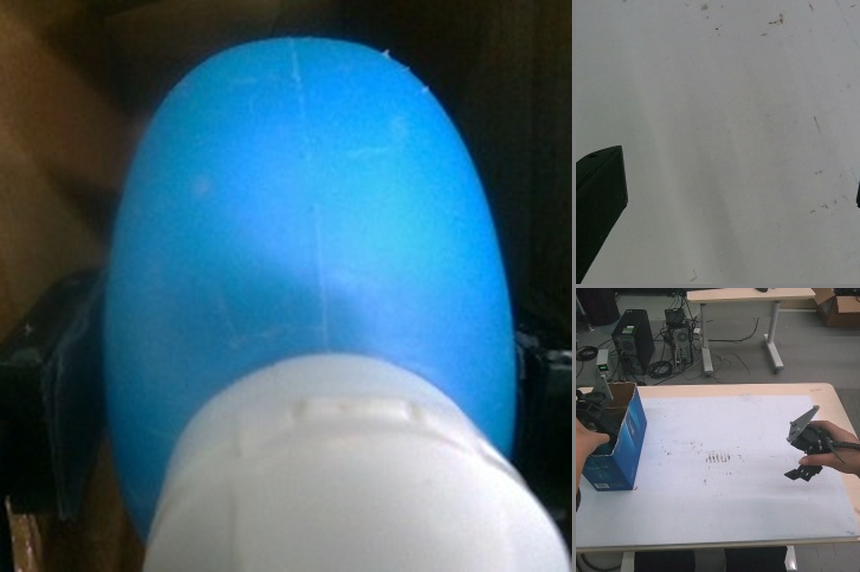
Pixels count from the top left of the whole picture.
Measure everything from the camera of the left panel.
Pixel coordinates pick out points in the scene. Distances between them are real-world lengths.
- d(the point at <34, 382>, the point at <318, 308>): 4 cm
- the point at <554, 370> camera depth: 8 cm
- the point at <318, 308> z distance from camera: 7 cm
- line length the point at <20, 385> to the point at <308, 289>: 4 cm
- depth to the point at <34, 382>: 7 cm
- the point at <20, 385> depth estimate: 7 cm
